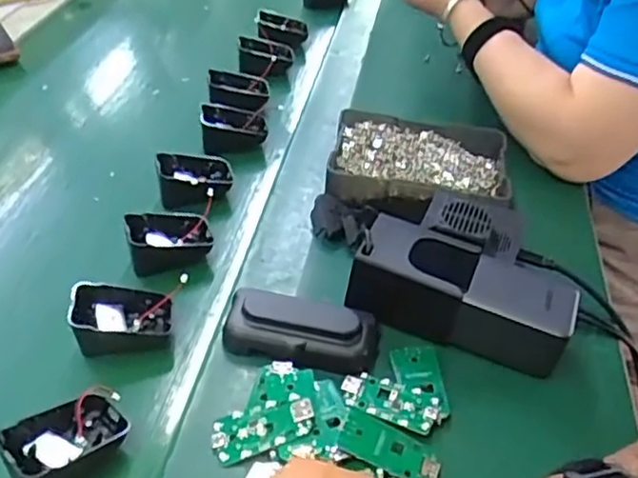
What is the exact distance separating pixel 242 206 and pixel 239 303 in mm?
164

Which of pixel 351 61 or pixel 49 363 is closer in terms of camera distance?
pixel 49 363

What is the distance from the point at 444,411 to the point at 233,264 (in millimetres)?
213

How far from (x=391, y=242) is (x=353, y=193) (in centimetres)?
10.4

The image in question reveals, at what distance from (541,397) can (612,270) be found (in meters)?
0.345

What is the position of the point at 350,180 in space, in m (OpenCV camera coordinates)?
(0.027, -0.050, 0.566)

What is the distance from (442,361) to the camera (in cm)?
47.2

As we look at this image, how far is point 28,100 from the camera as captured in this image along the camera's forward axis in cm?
86.8

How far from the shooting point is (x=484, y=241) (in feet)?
1.627

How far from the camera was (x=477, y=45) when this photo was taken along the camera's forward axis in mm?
693

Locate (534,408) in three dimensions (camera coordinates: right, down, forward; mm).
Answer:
(150, 118, 461)

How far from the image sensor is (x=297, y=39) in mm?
863

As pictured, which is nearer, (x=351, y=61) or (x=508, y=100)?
(x=508, y=100)

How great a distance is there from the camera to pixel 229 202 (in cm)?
62.8

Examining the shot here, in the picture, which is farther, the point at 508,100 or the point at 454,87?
the point at 454,87

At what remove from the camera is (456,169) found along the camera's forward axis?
2.000ft

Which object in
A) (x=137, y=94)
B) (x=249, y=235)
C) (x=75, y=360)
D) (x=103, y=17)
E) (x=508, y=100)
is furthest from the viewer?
(x=103, y=17)

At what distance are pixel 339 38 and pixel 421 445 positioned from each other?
0.613 meters

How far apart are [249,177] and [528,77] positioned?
295 millimetres

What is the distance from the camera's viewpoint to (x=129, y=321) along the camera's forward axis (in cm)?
48.3

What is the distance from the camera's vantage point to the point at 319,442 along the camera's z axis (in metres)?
0.403

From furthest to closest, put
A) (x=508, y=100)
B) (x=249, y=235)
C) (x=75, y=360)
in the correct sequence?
(x=508, y=100) > (x=249, y=235) > (x=75, y=360)

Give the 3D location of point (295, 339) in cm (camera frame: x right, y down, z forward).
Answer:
(-1.6, 6.9, 45.8)
